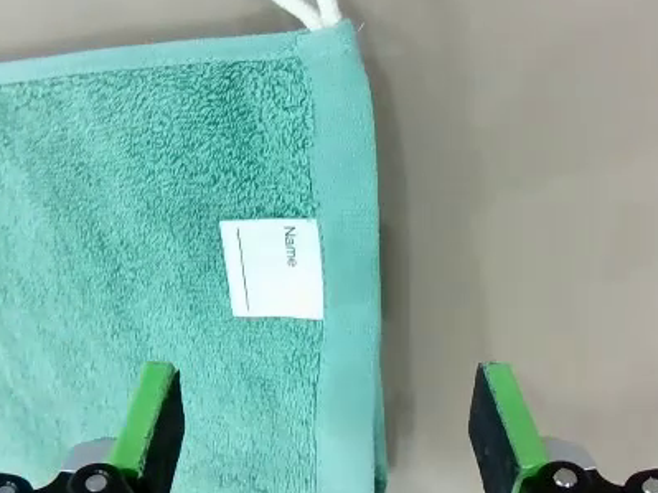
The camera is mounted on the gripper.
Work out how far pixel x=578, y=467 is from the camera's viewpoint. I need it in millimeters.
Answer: Estimated at 96 millimeters.
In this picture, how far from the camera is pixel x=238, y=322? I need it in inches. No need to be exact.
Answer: It's 7 inches away.
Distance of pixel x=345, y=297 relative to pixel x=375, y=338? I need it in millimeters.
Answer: Just about 16 millimeters.
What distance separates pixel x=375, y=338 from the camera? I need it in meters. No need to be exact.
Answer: 0.18 meters or so.
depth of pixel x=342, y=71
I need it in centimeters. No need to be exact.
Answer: That's 16 centimeters.
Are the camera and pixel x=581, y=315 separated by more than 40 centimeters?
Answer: No
